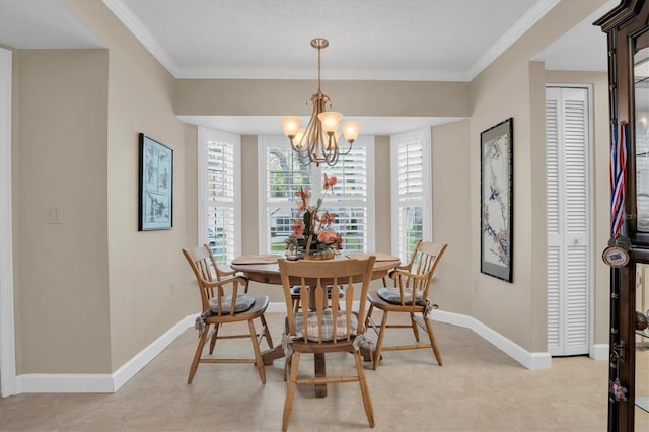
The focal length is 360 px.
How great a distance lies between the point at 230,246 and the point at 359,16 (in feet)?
9.26

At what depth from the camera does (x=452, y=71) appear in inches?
146

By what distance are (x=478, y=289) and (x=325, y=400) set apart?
211 cm

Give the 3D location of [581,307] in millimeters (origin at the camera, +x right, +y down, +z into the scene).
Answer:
(2106, 752, 2932)

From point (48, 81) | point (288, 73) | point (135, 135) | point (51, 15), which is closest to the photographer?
point (51, 15)

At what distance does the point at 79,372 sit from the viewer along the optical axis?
7.96 ft

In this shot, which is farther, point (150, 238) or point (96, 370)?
point (150, 238)

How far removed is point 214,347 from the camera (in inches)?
122

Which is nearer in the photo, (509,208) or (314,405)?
(314,405)

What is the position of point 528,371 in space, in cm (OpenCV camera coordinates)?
(154, 117, 270)

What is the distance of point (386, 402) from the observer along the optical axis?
2256 mm

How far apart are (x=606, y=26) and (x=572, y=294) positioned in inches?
83.8

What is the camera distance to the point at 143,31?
2850 mm

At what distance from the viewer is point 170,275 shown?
3520mm

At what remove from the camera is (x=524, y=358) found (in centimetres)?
279

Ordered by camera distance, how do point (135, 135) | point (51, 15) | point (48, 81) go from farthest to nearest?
point (135, 135) → point (48, 81) → point (51, 15)

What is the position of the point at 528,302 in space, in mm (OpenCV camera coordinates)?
(1590, 675, 2785)

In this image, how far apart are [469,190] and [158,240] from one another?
3.12 meters

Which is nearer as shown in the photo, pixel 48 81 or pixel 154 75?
pixel 48 81

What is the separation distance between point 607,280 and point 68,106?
167 inches

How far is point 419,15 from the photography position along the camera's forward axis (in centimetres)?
268

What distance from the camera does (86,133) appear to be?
2.41 meters

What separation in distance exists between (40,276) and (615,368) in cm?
332
